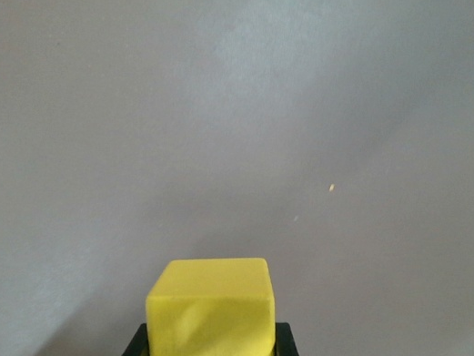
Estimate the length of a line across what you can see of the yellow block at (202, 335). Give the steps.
True size ≈ 4.8 cm
Edges: (149, 336), (274, 334)
Apparent size = sqrt((274 - 149)^2 + (336 - 334)^2) = 125 px
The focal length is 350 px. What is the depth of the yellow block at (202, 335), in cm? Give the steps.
Distance = focal length * true size / apparent size = 350 * 4.8 / 125 = 13.4 cm
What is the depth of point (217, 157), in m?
0.33
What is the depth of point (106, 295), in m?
0.35
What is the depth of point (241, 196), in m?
0.33
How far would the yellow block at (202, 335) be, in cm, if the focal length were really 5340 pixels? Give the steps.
Distance = focal length * true size / apparent size = 5340 * 4.8 / 125 = 205.1 cm
